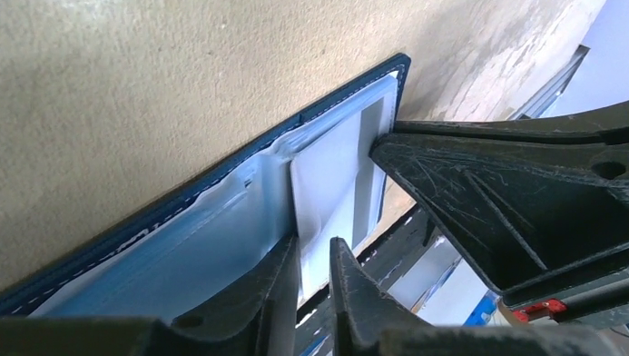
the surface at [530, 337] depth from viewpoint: 3 centimetres
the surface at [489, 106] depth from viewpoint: 31 centimetres
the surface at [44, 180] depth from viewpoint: 8 centimetres
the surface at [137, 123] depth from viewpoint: 8 centimetres
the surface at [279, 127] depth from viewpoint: 12 centimetres
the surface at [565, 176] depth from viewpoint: 13 centimetres
